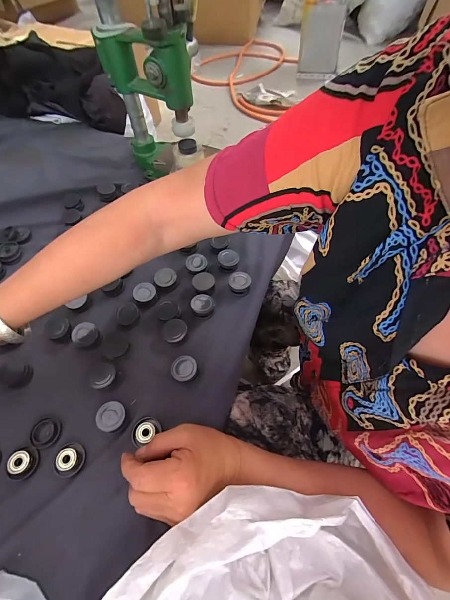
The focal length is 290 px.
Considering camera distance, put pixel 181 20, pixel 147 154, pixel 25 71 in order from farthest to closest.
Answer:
1. pixel 25 71
2. pixel 147 154
3. pixel 181 20

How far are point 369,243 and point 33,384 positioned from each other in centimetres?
41.3

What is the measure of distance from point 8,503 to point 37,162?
62.3 cm

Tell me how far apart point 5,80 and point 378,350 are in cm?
95.6

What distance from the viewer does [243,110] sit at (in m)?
1.692

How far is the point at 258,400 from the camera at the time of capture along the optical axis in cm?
38.9

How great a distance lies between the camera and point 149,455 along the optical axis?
29.5cm

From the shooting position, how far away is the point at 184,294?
0.435 metres

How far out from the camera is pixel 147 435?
1.070 ft

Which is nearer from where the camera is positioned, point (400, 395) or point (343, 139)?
point (343, 139)

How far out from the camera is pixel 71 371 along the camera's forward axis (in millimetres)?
379

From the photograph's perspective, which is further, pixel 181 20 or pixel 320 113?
pixel 181 20

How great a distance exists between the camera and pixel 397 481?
28.1cm

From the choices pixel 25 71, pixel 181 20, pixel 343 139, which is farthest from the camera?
pixel 25 71

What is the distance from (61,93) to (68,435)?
2.400ft

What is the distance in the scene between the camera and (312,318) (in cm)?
34.5

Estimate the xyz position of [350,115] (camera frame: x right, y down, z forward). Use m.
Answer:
(0.082, -0.120, 0.190)

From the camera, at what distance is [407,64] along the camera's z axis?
0.170 meters

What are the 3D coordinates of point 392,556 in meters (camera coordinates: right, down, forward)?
(0.147, 0.225, 0.256)

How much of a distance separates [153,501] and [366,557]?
204 mm

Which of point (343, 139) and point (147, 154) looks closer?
point (343, 139)

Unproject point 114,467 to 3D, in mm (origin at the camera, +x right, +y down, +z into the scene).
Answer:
(-121, 183, 320)

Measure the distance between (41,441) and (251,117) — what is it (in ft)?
5.907
